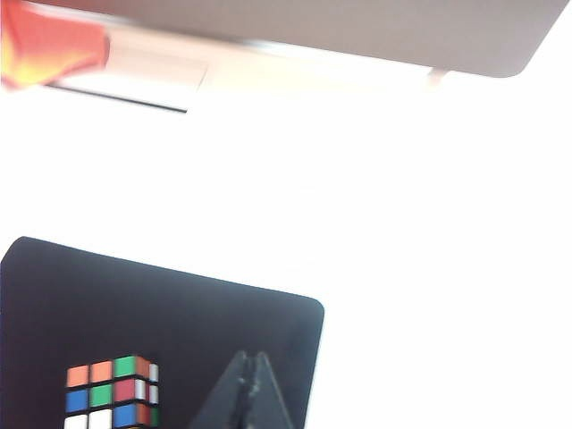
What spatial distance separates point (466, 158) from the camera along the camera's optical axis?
519 millimetres

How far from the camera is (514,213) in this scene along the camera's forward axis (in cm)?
48.3

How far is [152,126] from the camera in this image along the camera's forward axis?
0.542 m

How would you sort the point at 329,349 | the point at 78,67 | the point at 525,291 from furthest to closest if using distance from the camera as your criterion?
the point at 78,67 > the point at 525,291 > the point at 329,349

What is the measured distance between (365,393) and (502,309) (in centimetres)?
17.2

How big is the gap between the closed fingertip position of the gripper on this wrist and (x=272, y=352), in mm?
325

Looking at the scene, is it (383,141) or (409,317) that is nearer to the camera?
(409,317)

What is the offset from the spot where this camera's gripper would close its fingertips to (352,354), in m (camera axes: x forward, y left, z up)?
(0.311, -0.070, -0.104)

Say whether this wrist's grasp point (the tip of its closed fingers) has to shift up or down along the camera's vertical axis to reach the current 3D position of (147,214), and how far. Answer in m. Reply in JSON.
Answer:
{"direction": "up", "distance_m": 0.036}

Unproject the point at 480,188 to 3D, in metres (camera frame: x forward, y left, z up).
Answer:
(0.499, -0.231, 0.031)

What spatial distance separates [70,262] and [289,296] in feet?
0.800

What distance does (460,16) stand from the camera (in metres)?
0.477

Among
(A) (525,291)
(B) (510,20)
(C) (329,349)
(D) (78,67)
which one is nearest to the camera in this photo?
(C) (329,349)

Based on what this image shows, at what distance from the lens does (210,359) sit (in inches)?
15.77

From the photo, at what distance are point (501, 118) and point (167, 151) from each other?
44.5cm

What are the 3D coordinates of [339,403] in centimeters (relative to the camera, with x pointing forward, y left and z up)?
(38.6, -4.5, -18.0)

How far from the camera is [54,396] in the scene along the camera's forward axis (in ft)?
1.263

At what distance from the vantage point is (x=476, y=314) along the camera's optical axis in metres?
0.427

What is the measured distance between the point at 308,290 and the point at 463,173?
0.807 feet

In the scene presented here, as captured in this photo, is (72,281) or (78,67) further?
(78,67)

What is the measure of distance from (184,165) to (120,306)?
184 millimetres

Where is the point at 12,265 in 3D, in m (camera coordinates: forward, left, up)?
(0.447, 0.306, -0.058)

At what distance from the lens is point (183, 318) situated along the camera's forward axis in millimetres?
420

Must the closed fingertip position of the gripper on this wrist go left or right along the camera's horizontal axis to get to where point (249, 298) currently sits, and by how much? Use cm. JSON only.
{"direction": "left", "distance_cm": 3.5}

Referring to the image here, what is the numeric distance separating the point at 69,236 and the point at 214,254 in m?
0.168

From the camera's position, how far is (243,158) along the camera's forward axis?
0.518 metres

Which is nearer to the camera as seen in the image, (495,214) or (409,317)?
(409,317)
